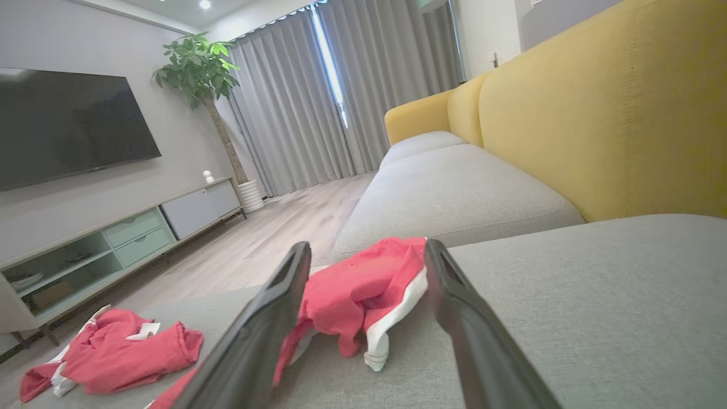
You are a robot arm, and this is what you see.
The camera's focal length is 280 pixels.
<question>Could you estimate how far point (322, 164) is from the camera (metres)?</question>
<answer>3.77 m</answer>
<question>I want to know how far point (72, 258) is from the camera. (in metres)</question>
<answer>1.67 m</answer>
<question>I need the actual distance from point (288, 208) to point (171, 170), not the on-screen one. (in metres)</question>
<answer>1.15 m</answer>
